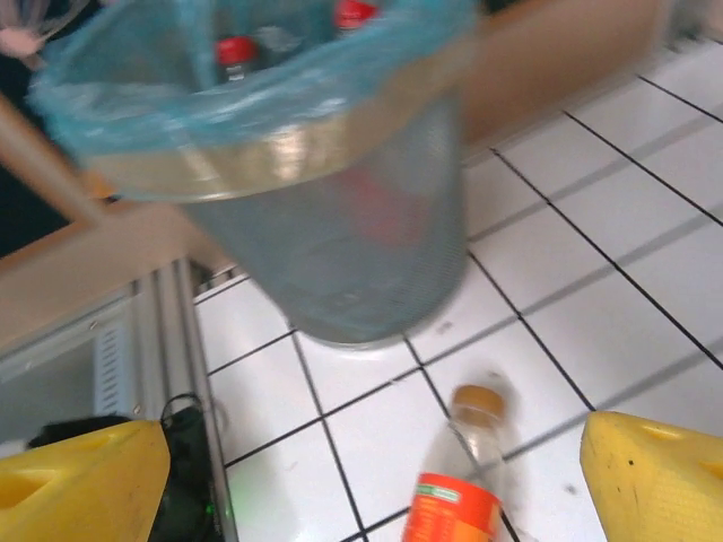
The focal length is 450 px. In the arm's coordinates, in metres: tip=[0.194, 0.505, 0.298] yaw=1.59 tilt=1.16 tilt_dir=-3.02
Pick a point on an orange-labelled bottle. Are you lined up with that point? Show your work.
Orange-labelled bottle: pixel (452, 509)
Going straight down, the gripper lands: below the picture
Error right in the picture: about -0.002 m
Error up in the picture: about 0.031 m
Picture right, in the arm's axes = (cos(yaw), sin(yaw)) = (cos(1.59), sin(1.59)) = (-0.019, 1.000)
Picture up, in the arm's axes = (-sin(yaw), cos(yaw)) = (-1.000, -0.019)
Move = error right * picture right + error up * picture up = -0.002 * (-0.019, 1.000) + 0.031 * (-1.000, -0.019) = (-0.031, -0.003) m
New position = tip + move = (0.194, 0.505) + (-0.031, -0.003) = (0.163, 0.502) m
Length of the move = sqrt((-0.031)^2 + (-0.003)^2) = 0.031 m
Lined up (within 0.02 m)? 0.031 >= 0.02, so no
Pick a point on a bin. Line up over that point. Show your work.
Bin: pixel (340, 226)
Going straight down, the gripper lands: below the picture
Error right in the picture: about -0.039 m
Error up in the picture: about 0.167 m
Picture right, in the arm's axes = (cos(yaw), sin(yaw)) = (cos(1.59), sin(1.59)) = (-0.019, 1.000)
Picture up, in the arm's axes = (-sin(yaw), cos(yaw)) = (-1.000, -0.019)
Move = error right * picture right + error up * picture up = -0.039 * (-0.019, 1.000) + 0.167 * (-1.000, -0.019) = (-0.166, -0.042) m
New position = tip + move = (0.194, 0.505) + (-0.166, -0.042) = (0.028, 0.463) m
Length of the move = sqrt((-0.166)^2 + (-0.042)^2) = 0.171 m
Lined up already (within 0.02 m)? 0.171 >= 0.02, so no
